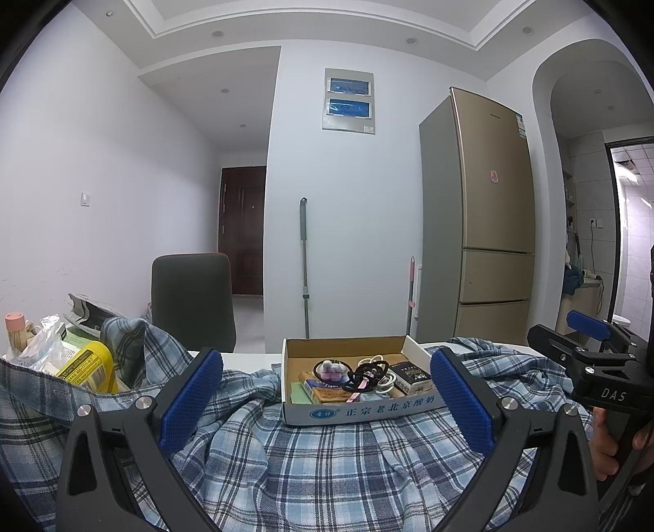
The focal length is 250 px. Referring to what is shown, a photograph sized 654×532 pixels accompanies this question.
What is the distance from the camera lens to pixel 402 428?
0.874 feet

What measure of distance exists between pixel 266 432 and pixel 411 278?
41.19 inches

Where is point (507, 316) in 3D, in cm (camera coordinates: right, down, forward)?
(92.3, 20.7, 103.0)

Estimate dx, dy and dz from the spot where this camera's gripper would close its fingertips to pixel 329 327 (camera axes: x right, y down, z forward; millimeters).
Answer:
(15, 274, 1354)

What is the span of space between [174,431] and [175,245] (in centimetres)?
297.6

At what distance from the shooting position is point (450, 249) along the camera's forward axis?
1116 millimetres

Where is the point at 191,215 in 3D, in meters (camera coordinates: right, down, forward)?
(-1.754, -0.786, 2.848)

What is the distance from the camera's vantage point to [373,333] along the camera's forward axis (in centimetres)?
151.4

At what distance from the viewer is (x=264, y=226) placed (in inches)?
54.48

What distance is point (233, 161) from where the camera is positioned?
12.240 feet

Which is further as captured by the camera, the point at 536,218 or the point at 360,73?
the point at 360,73

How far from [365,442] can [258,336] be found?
2.421 m

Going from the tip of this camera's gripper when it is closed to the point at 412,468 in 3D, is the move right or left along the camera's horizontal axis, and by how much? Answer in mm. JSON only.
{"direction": "right", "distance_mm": 88}

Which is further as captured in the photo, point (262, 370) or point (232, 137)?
point (232, 137)

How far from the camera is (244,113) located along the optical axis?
93.90 inches

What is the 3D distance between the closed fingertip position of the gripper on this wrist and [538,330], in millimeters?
157

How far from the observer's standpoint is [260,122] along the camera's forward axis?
2700mm

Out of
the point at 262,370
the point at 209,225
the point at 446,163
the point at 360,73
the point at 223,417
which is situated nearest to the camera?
the point at 223,417

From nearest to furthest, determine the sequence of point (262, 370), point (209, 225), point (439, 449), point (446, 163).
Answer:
point (439, 449)
point (262, 370)
point (446, 163)
point (209, 225)

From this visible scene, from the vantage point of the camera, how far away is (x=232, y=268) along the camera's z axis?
3961 millimetres

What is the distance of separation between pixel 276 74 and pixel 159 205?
1.676 m

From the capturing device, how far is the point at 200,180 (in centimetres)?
299.4

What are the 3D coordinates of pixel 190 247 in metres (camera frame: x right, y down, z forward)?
(-1.769, -0.365, 2.908)

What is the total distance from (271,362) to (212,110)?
9.624 ft

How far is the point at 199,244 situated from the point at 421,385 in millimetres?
3508

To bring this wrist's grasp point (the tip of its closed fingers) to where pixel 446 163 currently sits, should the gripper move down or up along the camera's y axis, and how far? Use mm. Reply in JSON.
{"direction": "up", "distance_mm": 600}
